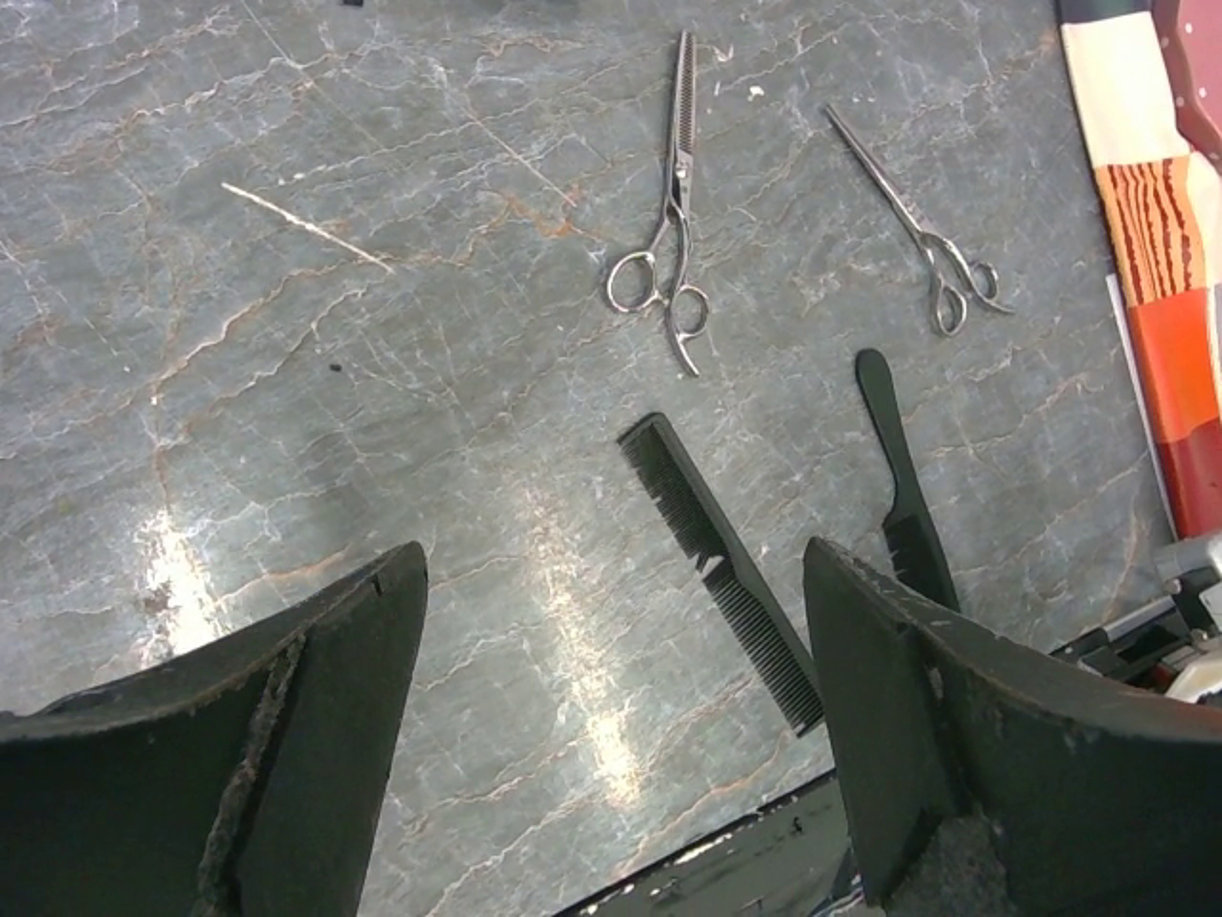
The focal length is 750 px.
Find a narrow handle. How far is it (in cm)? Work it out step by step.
Pixel: (875, 383)
Opposite edges: (866, 349), (909, 508)
Apparent size = √((909 − 866)² + (508 − 349)²) = 165 px
Actual size ≈ 9.1 cm
Distance from the camera = focal length × actual size ÷ apparent size = 750 × 9.1 ÷ 165 = 41.4 cm
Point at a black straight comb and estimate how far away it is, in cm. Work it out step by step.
Pixel: (707, 535)
Opposite edges: (707, 586), (751, 559)
Apparent size = √((751 − 707)² + (586 − 559)²) = 52 px
Actual size ≈ 2.6 cm
Distance from the camera = focal length × actual size ÷ apparent size = 750 × 2.6 ÷ 52 = 37.5 cm
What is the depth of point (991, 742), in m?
0.072
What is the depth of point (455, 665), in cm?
31.7
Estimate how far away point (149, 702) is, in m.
0.073
